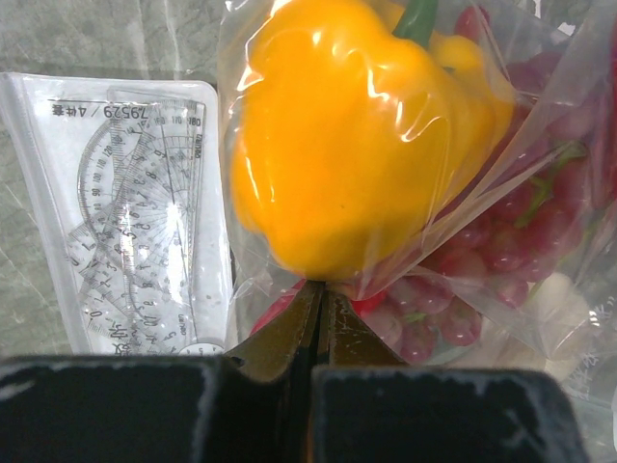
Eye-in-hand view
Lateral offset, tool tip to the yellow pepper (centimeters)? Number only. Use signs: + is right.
1.4

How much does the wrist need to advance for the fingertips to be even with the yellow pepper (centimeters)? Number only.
0.6

